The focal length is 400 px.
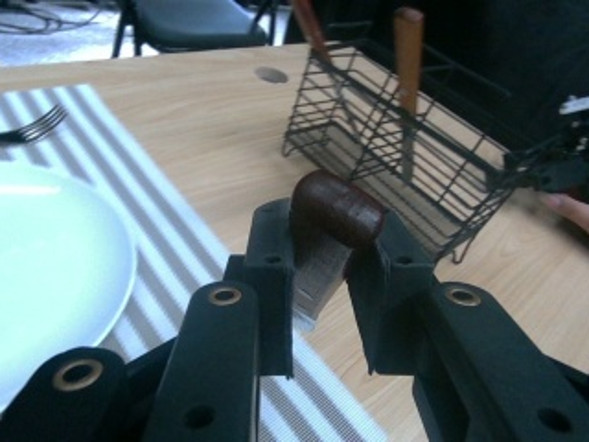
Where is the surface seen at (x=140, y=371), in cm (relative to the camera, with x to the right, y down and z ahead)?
(-2.5, 2.5, 6.5)

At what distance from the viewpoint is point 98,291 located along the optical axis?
262 mm

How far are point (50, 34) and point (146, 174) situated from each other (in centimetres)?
177.3

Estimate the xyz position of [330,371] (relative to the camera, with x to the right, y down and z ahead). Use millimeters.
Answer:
(25, 104, 279)

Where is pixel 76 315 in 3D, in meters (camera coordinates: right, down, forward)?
(-0.139, 0.060, 0.249)

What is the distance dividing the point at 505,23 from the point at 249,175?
126.1cm

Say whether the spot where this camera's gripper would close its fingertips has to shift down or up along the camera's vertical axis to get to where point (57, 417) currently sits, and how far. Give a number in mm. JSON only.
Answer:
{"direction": "down", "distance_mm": 17}

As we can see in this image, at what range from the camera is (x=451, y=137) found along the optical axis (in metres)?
0.602

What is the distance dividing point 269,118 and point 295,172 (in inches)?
4.01

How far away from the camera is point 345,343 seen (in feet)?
0.973

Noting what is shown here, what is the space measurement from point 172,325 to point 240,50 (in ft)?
1.572

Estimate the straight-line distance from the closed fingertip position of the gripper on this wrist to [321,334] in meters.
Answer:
0.199

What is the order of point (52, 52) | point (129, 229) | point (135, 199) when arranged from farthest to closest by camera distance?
point (52, 52), point (135, 199), point (129, 229)

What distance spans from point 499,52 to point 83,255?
1427mm

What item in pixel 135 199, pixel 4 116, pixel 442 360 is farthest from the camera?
pixel 4 116

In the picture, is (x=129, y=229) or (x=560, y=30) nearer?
(x=129, y=229)

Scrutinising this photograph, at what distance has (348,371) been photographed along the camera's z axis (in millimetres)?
282

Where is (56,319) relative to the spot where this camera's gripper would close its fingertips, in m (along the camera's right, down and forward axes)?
(-0.157, 0.055, 0.133)

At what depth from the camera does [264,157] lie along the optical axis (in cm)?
43.4

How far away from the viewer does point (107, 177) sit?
35.0 cm

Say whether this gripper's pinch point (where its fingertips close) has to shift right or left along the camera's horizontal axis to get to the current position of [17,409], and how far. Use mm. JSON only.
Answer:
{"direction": "left", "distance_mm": 41}

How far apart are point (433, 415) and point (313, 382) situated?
213 millimetres

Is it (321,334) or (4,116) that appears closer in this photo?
(321,334)

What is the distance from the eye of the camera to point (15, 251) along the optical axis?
0.272 m

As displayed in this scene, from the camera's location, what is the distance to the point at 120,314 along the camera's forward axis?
26.5 centimetres

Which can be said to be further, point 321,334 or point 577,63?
point 577,63

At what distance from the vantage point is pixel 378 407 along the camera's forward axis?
269 millimetres
